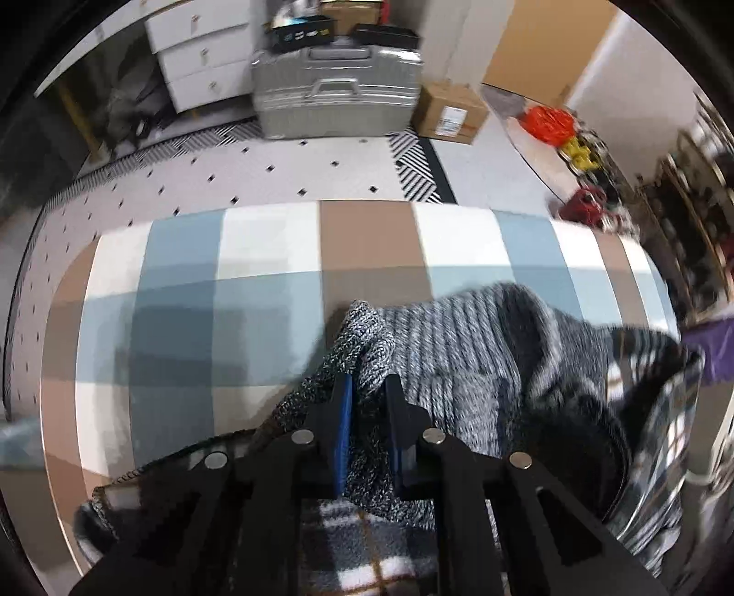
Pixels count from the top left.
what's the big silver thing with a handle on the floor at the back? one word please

case

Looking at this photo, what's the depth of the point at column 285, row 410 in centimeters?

12.0

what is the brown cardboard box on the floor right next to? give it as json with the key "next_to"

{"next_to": "silver case"}

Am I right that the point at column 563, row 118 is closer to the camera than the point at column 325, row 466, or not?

No

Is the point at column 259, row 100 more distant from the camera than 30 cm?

Yes

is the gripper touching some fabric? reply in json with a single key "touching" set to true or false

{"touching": true}

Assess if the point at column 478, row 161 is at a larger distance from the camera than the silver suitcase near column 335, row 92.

Yes

